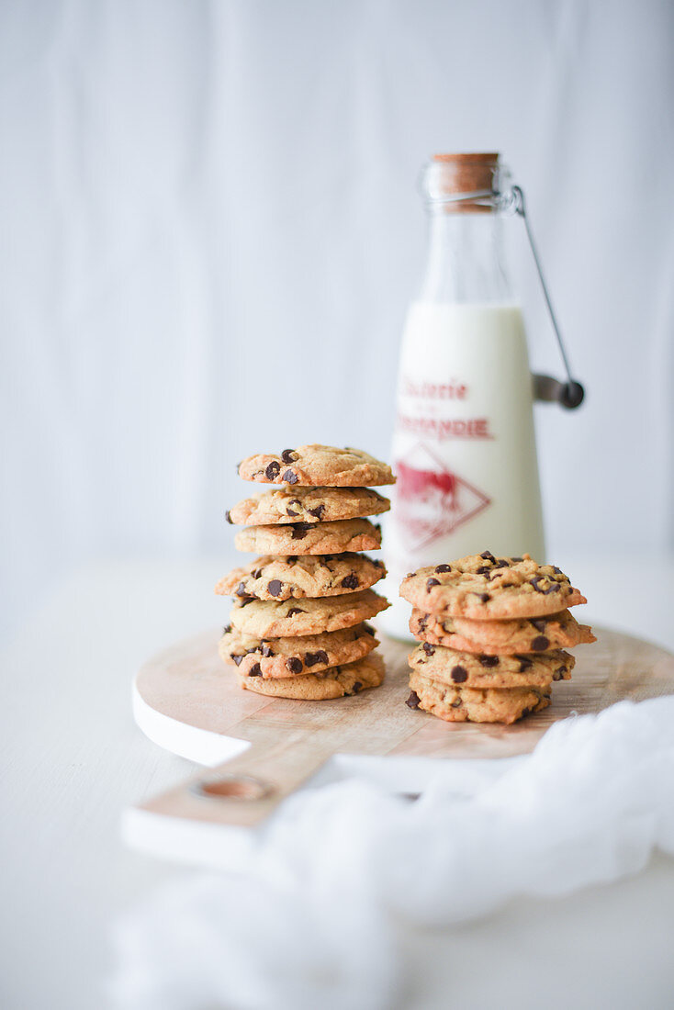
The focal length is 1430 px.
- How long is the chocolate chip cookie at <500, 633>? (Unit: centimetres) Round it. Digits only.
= 7
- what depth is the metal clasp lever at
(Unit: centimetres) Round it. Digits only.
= 66
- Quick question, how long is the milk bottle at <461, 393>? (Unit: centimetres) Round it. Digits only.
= 22
